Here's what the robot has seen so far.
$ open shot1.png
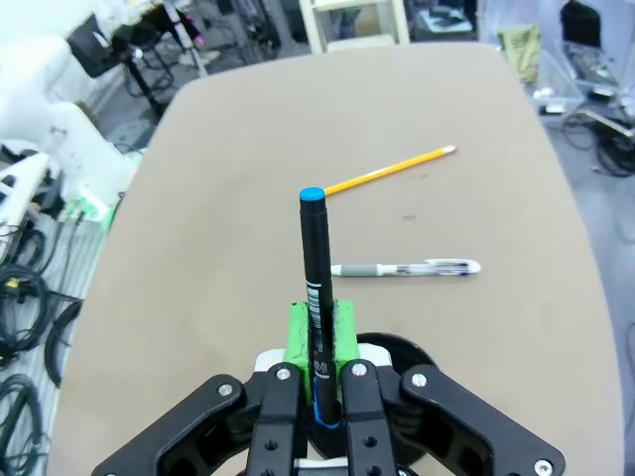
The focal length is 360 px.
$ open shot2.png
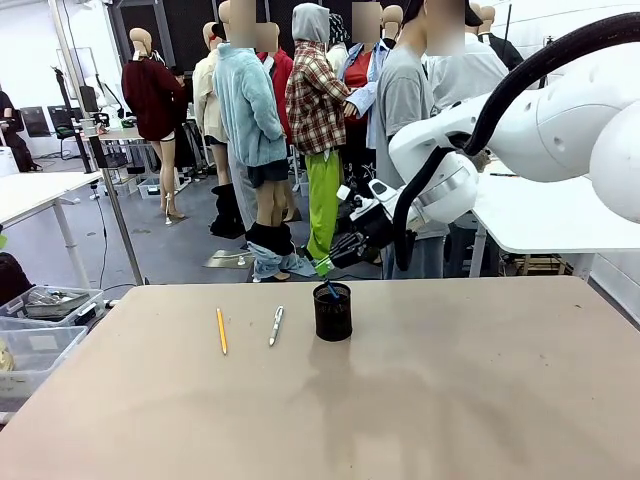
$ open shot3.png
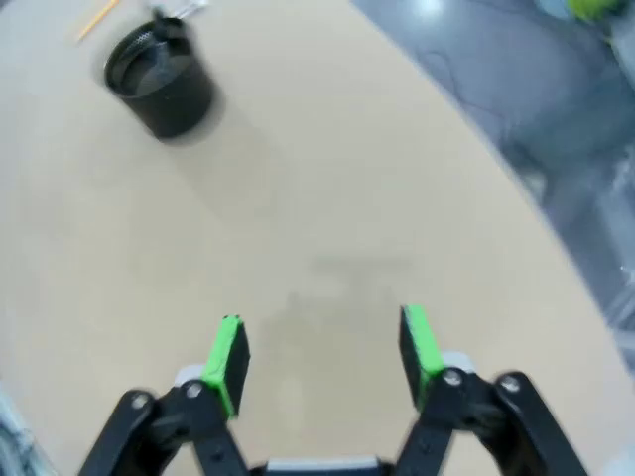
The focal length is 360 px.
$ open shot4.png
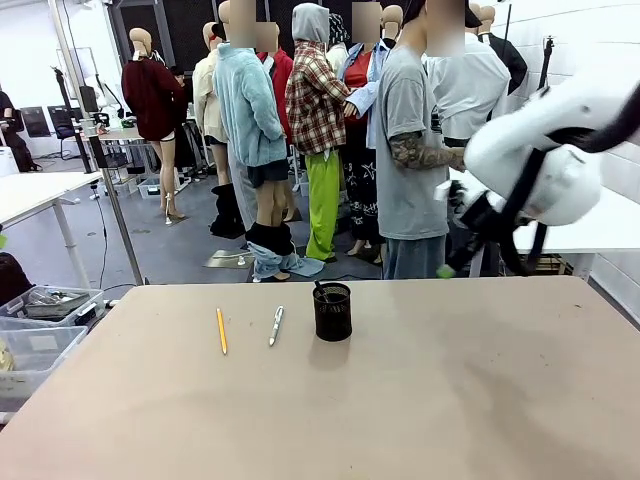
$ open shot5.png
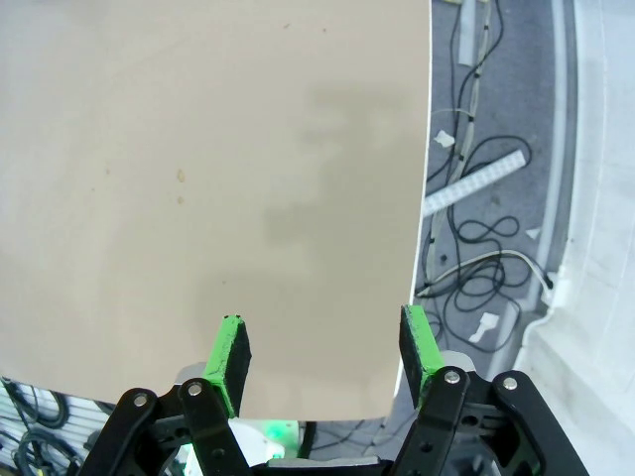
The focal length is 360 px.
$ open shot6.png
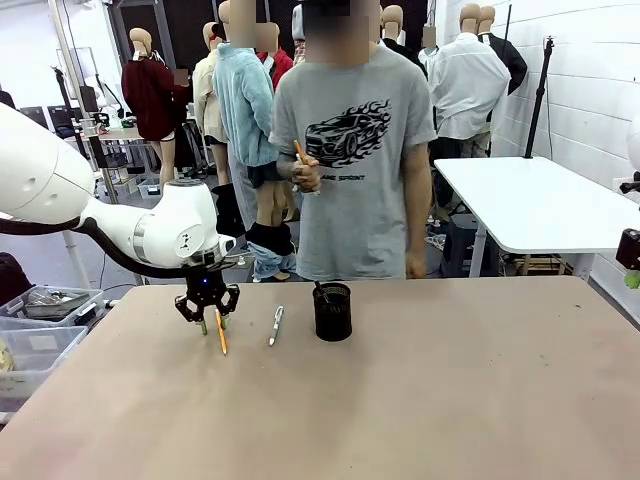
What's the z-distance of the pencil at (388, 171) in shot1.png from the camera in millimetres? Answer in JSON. {"result_mm": 391}
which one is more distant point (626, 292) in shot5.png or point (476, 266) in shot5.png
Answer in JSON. {"result": "point (476, 266) in shot5.png"}
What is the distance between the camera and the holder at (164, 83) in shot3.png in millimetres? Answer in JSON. {"result_mm": 238}
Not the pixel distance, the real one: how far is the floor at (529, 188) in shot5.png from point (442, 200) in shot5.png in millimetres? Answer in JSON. {"result_mm": 393}
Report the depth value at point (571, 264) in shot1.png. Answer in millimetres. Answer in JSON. {"result_mm": 286}
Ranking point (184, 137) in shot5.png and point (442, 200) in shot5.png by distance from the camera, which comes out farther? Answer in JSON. {"result": "point (442, 200) in shot5.png"}
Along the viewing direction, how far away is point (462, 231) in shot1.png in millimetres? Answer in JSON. {"result_mm": 334}
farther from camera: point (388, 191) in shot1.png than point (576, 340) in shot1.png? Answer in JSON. {"result": true}
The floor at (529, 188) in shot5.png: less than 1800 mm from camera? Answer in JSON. {"result": true}
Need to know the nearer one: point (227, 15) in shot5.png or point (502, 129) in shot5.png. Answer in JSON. {"result": "point (227, 15) in shot5.png"}
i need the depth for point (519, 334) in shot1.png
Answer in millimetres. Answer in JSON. {"result_mm": 268}
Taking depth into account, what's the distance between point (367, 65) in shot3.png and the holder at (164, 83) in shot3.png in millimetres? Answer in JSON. {"result_mm": 196}
